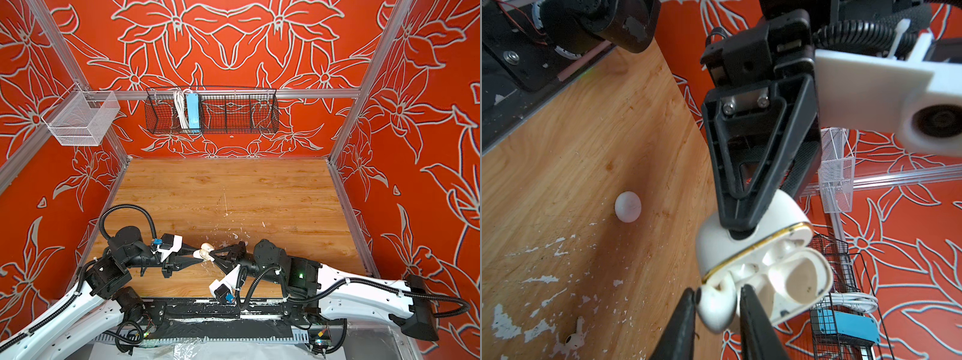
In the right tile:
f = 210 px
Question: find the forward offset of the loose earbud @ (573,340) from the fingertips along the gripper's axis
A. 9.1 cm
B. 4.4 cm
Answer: A

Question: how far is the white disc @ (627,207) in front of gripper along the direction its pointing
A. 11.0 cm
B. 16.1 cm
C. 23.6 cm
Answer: C

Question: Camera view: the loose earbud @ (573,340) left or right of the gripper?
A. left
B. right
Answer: A

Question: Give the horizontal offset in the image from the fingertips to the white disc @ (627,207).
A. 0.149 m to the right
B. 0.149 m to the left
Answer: B

